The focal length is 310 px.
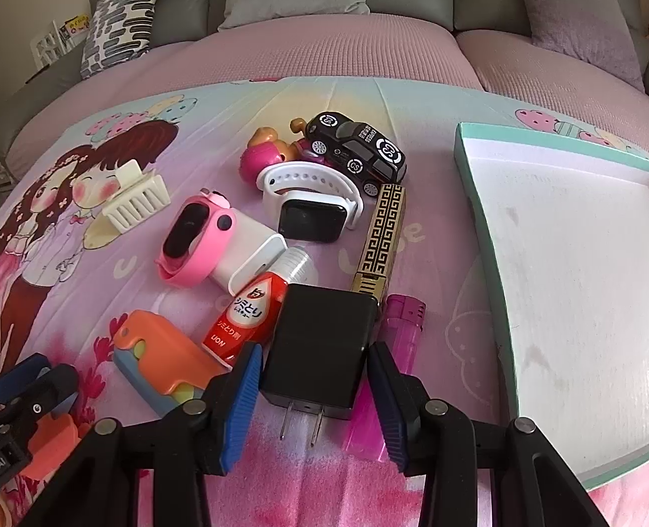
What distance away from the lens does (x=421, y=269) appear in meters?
0.166

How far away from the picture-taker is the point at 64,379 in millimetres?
121

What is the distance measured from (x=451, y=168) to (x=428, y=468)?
20.3 cm

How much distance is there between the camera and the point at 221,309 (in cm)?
16.7

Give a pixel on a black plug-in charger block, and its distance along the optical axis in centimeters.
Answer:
(321,345), 12.1 centimeters

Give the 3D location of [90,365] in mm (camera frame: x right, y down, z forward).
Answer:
(-149, 65, 146)

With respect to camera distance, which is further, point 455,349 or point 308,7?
point 308,7

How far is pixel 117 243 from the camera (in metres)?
0.206

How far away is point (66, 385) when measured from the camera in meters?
0.121

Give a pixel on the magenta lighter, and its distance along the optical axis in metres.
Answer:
[398,325], 0.138 metres

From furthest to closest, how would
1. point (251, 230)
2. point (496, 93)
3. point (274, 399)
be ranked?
point (496, 93)
point (251, 230)
point (274, 399)

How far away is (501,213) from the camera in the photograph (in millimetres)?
177

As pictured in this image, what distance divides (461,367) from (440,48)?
53.7 cm

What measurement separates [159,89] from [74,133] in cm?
17.6

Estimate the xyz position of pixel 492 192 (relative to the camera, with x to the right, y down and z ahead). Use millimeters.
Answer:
(118, -50, 188)

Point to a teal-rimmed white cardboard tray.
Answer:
[580, 265]

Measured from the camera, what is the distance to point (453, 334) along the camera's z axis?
5.60 inches

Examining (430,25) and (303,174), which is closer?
(303,174)

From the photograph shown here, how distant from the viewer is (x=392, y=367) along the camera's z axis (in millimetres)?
96

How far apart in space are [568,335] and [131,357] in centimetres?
23.6
